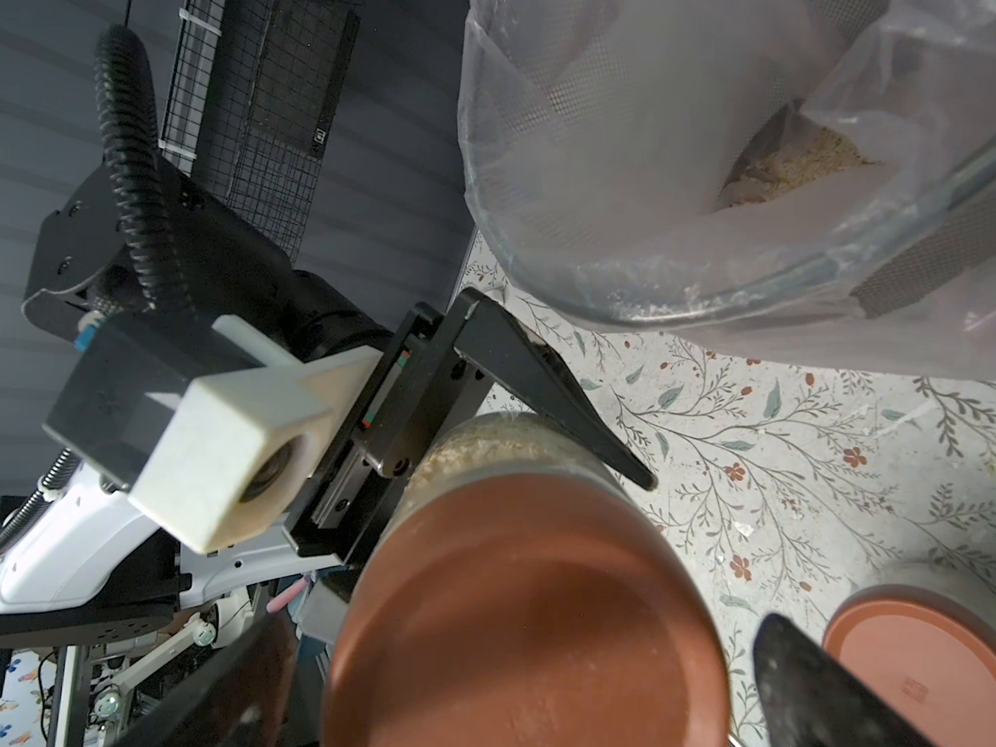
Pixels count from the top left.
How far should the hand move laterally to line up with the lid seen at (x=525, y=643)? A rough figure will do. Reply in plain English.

It's 1 millimeter to the left.

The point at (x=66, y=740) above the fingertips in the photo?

No.

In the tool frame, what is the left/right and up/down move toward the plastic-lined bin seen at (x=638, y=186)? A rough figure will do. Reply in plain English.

Shift it 73 millimeters to the right and 56 millimeters up.

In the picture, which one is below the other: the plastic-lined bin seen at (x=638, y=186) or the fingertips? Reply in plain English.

The fingertips appear below the plastic-lined bin seen at (x=638, y=186) in the picture.

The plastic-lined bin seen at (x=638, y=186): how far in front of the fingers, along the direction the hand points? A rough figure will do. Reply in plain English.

Roughly 275 millimeters ahead of the tips.

